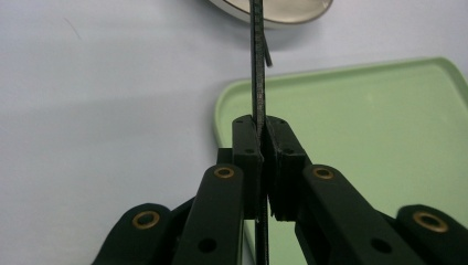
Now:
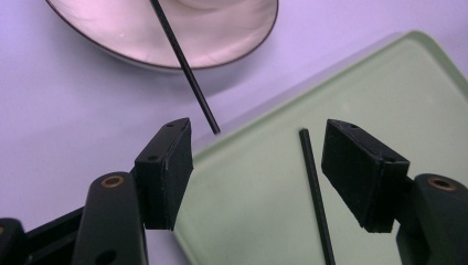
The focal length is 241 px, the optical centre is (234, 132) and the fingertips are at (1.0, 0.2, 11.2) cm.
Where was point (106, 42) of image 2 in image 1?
out of view
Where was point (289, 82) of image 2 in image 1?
[326, 64]
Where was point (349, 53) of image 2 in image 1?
[381, 58]
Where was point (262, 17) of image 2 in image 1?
[317, 3]
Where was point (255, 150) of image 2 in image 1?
[287, 102]
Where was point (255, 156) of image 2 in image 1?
[286, 106]
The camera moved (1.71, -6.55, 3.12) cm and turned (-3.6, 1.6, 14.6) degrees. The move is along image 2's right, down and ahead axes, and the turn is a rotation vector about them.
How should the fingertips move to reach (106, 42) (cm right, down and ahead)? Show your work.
Same point in image 1: out of view, so can't triangulate
Depth by eye ≈ 16.7 cm
Right of the camera = (x − centre x) × depth / focal length = (106 − 234) × 16.7 / 241 = -8.9 cm
Down from the camera = (y − centre y) × depth / focal length = (42 − 132) × 16.7 / 241 = -6.2 cm
Offset = (right, down, depth) − fingertips = (-8.9, -6.2, 16.7) − (1.0, 0.2, 11.2) = (-9.9, -6.4, 5.5) cm
Between the fingers? no
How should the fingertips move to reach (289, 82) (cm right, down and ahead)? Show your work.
Same point in image 1: (326, 64)
Lens distortion: small
With the camera's turn undone = (326, 64) rotated by (3.6, -1.6, -14.6) degrees = (298, 28)
Shift in y = 28 − 82 = -54 px
Pixels from centre = 28 − 132 = -104 px
Depth = (focal length × move down − pixels from centre × move ahead) / shift = (241 × (-6.55) − (-104) × 3.12) / (-54) = (-1578.55 − (-324.48)) / (-54) = -1254.07 / (-54) = 23.2 cm
Right of the camera = (x − centre x) × depth / focal length = (289 − 234) × 23.2 / 241 = 5.3 cm
Down from the camera = (y − centre y) × depth / focal length = (82 − 132) × 23.2 / 241 = -4.8 cm
Offset = (right, down, depth) − fingertips = (5.3, -4.8, 23.2) − (1.0, 0.2, 11.2) = (4.3, -5.0, 12.0) cm
Between the fingers? no
